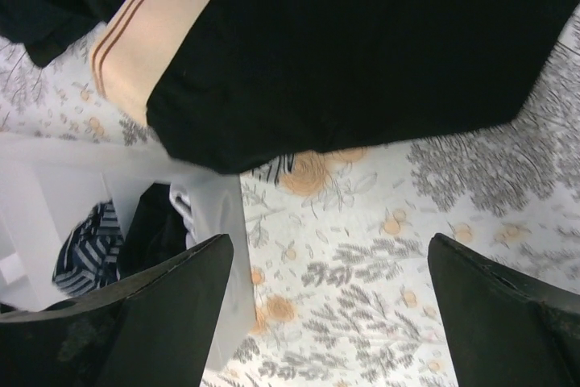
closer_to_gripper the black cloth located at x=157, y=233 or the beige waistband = the beige waistband
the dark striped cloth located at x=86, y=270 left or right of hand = left
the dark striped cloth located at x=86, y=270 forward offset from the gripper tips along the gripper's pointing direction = 0.04m
